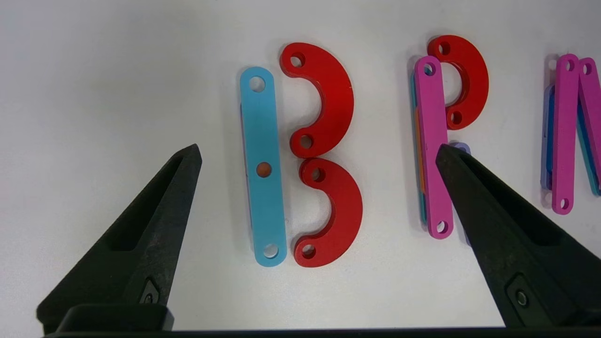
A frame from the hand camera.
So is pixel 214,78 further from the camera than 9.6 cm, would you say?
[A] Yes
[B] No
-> A
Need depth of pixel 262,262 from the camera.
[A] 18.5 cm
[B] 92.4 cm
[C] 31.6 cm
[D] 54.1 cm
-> A
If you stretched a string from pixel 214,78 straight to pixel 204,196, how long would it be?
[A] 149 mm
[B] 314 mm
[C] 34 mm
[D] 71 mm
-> D
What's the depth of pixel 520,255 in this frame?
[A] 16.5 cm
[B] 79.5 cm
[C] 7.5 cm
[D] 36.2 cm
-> C
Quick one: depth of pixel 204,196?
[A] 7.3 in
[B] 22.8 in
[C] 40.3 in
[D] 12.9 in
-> A
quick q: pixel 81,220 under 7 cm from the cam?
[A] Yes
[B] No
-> B
